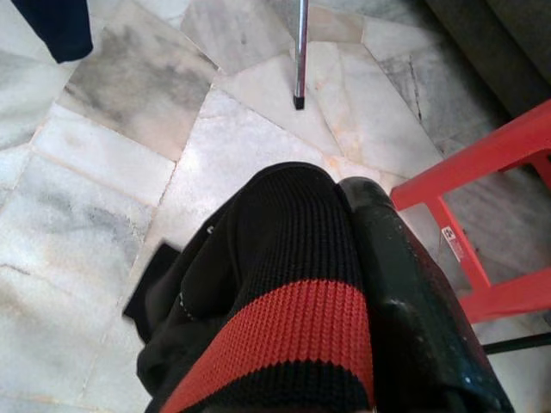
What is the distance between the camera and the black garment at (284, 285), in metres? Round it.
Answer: 0.06 m.
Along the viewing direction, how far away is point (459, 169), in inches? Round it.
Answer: 25 in.
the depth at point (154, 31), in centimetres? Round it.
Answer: 90 cm.
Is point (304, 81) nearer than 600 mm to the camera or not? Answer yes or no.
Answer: No.
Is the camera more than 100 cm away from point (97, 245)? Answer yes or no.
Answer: No.
